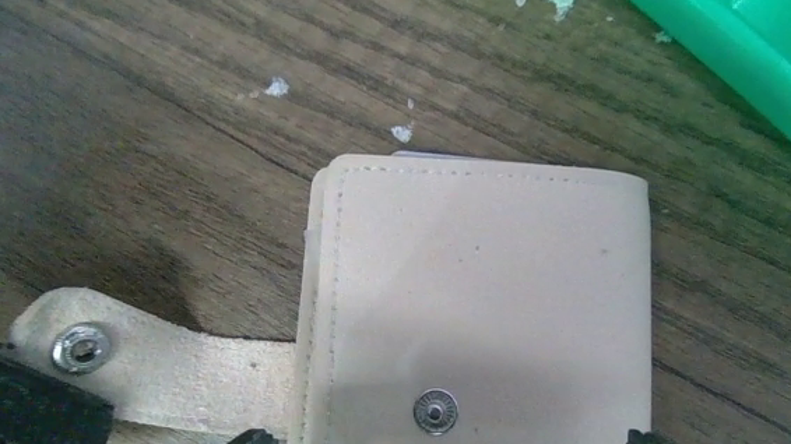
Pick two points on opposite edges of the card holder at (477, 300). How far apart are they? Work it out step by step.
Physical size ≈ 7.6 cm
Edge pixels: (295, 375), (650, 403)
Size in the image = √((650 - 295)² + (403 - 375)²) = 356 px
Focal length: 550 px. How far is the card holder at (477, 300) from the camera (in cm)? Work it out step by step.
Depth = focal length × physical size / size in the image = 550 × 7.6 / 356 = 11.7 cm
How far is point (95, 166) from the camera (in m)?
0.130
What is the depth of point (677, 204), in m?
0.137
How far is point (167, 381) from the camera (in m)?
0.119
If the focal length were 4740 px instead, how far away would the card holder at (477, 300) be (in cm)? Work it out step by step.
Depth = focal length × physical size / size in the image = 4740 × 7.6 / 356 = 101.2 cm
